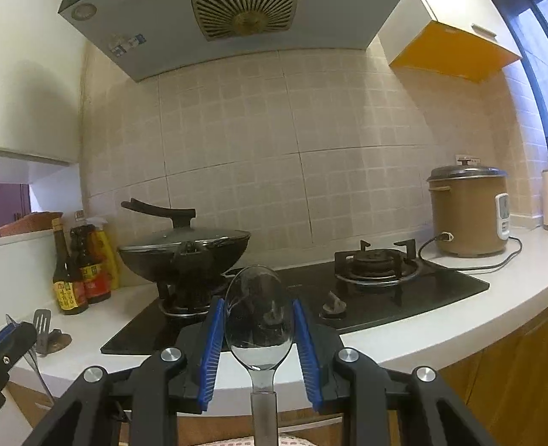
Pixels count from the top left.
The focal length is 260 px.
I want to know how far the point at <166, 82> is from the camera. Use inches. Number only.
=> 31.8
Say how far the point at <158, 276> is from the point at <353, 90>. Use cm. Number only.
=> 86.3
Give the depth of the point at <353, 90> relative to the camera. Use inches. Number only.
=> 32.9
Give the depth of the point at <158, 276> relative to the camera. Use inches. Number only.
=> 19.4
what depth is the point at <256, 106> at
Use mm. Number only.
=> 828
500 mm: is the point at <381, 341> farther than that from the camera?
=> no
